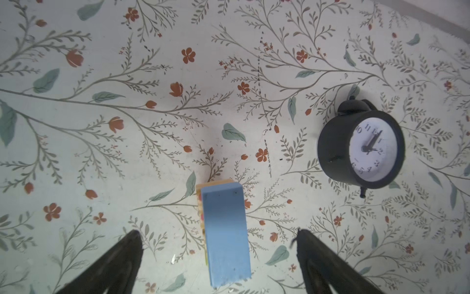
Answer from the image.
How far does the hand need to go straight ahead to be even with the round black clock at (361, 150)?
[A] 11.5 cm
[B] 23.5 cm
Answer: [A] 11.5 cm
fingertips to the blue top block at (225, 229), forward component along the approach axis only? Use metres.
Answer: 0.012 m
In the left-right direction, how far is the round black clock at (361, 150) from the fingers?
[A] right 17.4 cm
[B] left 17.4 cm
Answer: [A] right 17.4 cm
